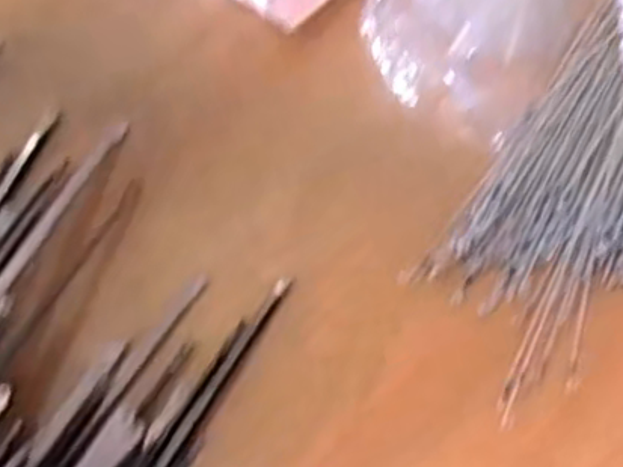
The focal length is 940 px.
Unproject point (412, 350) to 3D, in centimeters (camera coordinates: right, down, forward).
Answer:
(3.1, 3.6, 28.5)

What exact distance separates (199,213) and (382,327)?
0.243 feet

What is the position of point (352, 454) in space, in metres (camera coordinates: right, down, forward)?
(0.012, 0.064, 0.275)

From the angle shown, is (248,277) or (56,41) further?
(56,41)

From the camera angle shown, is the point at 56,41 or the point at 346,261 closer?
the point at 346,261

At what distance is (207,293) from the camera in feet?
0.995

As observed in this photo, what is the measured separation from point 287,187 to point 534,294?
0.296 feet

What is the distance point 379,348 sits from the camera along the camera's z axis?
28.7 cm

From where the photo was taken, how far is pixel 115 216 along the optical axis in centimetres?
31.8

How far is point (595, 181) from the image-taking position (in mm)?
301

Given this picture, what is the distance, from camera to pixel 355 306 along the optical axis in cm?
29.5

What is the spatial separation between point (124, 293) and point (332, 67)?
108 millimetres

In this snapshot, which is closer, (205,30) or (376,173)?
(376,173)

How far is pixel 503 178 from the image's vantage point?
0.305 metres

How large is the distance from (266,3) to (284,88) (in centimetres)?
3.3

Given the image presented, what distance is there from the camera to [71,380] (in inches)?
11.23

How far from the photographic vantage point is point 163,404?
11.06 inches

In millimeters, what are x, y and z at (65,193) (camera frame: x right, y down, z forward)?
(-80, -13, 319)

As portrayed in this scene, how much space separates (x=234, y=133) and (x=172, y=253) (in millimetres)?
49

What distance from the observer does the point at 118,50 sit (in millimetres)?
350

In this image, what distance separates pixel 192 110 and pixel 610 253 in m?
0.151
